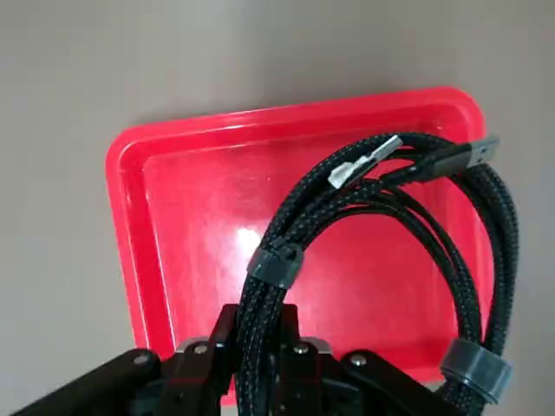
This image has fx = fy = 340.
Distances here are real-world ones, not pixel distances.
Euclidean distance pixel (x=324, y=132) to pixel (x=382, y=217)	9.8 centimeters
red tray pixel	(x=199, y=216)
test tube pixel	test tube not found
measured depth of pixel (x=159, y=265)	32.5 centimeters
